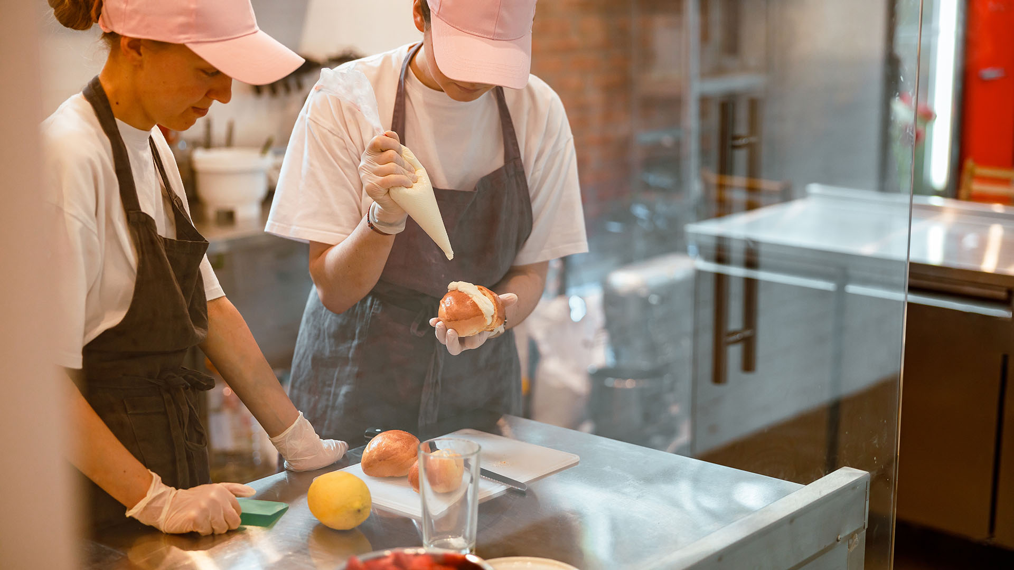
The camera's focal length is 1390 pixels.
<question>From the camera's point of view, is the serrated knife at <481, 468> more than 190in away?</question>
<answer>No</answer>
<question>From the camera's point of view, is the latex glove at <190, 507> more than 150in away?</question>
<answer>No</answer>
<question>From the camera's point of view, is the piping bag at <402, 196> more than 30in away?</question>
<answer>Yes</answer>
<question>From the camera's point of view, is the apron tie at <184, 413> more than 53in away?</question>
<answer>Yes</answer>
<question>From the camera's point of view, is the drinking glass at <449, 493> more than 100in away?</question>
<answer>No</answer>
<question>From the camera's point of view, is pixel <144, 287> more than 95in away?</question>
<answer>No</answer>
